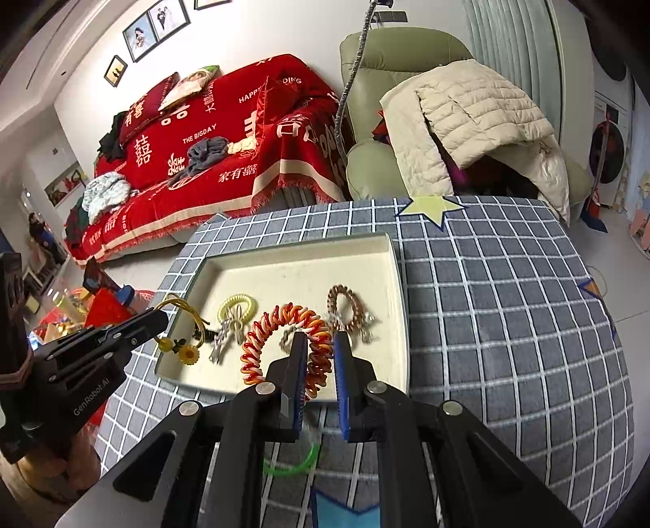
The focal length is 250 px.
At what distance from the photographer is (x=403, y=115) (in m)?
0.58

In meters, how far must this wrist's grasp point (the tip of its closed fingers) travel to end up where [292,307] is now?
0.03

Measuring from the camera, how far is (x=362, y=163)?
26.86 inches

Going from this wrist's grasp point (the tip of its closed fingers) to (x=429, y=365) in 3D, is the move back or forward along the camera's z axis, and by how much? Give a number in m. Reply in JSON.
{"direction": "forward", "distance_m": 0.092}

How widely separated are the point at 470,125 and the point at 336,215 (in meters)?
0.40

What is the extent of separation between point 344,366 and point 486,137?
1.934 ft

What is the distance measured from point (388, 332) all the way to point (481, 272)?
0.499ft

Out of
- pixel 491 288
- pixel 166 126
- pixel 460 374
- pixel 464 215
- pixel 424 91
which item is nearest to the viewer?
pixel 460 374

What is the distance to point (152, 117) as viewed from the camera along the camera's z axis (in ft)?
4.15

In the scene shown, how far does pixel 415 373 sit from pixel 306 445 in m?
0.13

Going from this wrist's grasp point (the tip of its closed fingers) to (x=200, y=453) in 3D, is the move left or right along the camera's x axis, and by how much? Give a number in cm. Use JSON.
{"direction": "left", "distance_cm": 3.4}

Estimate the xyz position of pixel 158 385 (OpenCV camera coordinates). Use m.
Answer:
(-0.224, 0.151, 0.274)

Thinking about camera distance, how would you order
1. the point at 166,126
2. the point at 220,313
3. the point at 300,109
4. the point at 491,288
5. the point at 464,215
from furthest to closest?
the point at 166,126 → the point at 300,109 → the point at 464,215 → the point at 220,313 → the point at 491,288

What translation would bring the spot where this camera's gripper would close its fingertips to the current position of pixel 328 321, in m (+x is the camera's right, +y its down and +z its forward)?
(0.011, 0.012, 0.140)

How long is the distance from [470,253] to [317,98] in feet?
4.35

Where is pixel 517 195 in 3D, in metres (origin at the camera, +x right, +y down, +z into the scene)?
(0.538, -0.222, 0.486)

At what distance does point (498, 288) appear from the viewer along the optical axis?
252 millimetres

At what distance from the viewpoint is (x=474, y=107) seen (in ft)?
1.33

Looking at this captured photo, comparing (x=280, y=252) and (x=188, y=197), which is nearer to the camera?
(x=280, y=252)

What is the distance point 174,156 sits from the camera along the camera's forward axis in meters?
1.47

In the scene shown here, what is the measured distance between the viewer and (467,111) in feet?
1.36

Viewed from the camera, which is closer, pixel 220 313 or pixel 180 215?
pixel 220 313

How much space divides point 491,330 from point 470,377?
6.2cm

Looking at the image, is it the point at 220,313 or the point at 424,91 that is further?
the point at 424,91

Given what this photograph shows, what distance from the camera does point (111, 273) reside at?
168.6 centimetres

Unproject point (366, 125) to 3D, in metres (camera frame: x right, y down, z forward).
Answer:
(0.207, -0.648, 0.912)

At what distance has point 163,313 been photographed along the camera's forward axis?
17.1 centimetres
